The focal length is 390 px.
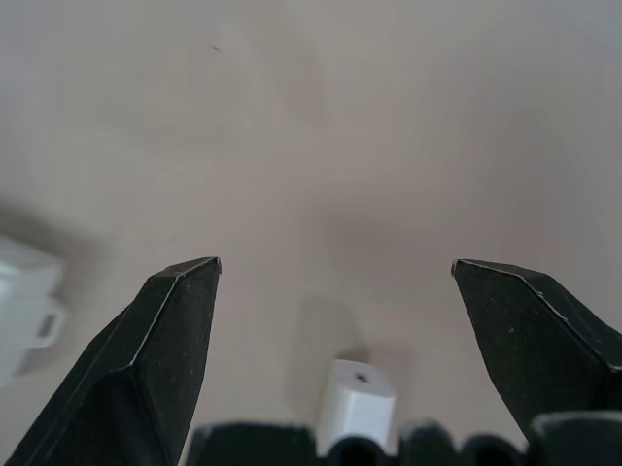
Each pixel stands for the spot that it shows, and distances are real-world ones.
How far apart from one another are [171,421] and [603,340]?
0.074 meters

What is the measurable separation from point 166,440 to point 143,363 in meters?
0.016

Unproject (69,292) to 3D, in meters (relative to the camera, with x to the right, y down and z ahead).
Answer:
(-0.102, 0.026, 0.165)

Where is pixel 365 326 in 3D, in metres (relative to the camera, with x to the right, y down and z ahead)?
(0.028, 0.045, 0.182)

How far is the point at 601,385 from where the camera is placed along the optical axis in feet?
0.192

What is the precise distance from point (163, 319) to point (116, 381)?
0.012 m

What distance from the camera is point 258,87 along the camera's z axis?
0.571 feet

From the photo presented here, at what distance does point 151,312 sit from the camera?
6.7 centimetres

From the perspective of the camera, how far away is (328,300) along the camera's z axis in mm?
179

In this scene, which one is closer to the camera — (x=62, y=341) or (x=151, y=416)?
(x=151, y=416)

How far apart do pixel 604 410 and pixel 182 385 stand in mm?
71

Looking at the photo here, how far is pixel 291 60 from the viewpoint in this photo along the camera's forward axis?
0.578 ft

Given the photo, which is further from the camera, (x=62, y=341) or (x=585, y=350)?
(x=62, y=341)

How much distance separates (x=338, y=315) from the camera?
180 millimetres

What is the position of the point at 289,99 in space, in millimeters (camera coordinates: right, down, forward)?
(-8, -61, 177)

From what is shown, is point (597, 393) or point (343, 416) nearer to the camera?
point (597, 393)

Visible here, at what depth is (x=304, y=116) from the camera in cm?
17.8

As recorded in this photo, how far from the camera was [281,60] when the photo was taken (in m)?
0.175

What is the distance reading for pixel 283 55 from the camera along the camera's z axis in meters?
0.175

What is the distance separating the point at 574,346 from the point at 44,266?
17.7 centimetres
